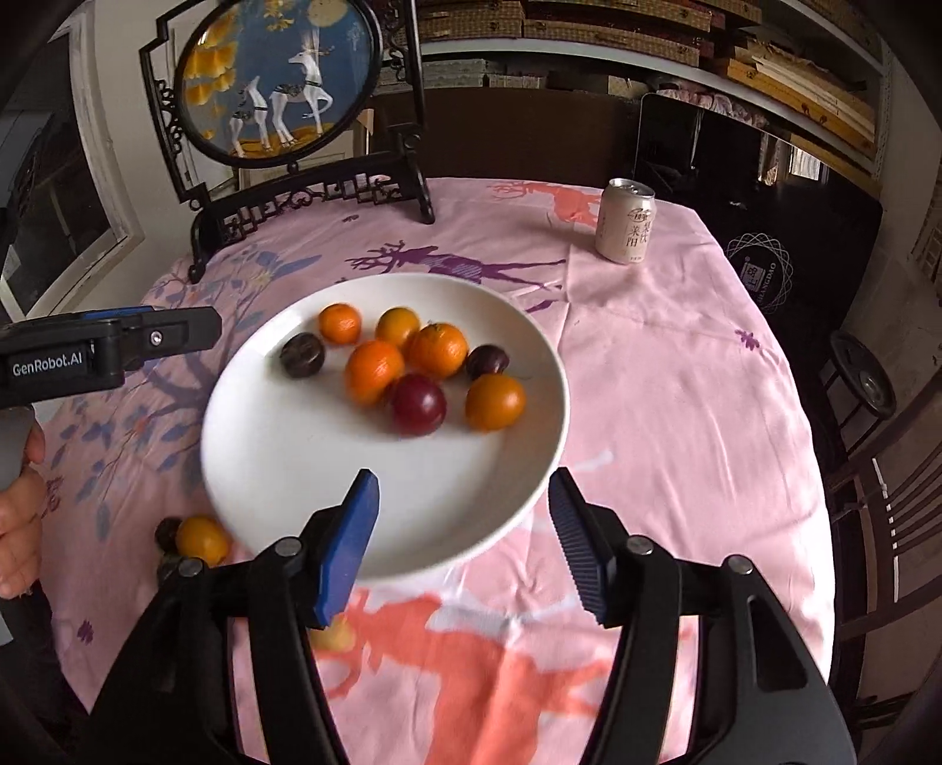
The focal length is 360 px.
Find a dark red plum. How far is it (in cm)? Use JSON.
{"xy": [418, 403], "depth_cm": 21.4}
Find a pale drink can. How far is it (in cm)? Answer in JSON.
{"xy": [625, 220], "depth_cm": 33.2}
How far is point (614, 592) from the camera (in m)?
0.066
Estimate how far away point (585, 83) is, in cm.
78.7
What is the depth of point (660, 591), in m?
0.057
